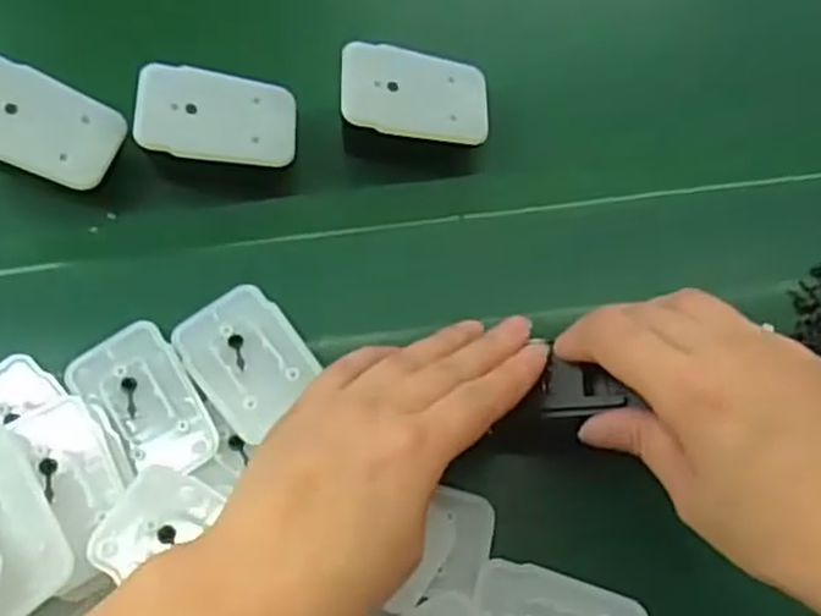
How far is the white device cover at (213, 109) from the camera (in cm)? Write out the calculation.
Endpoints: (135, 105), (296, 126)
Physical span ≈ 7.2 cm
Span in pixels = √((296 − 135)² + (126 − 105)²) = 162 px
Focal length ≈ 840 px
Distance from the camera = focal length × physical span ÷ span in pixels = 840 × 7.2 ÷ 162 = 37.3 cm
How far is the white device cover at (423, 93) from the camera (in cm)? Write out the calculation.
Endpoints: (340, 83), (488, 103)
Physical span ≈ 6.7 cm
Span in pixels = √((488 − 340)² + (103 − 83)²) = 149 px
Distance from the camera = focal length × physical span ÷ span in pixels = 840 × 6.7 ÷ 149 = 37.8 cm
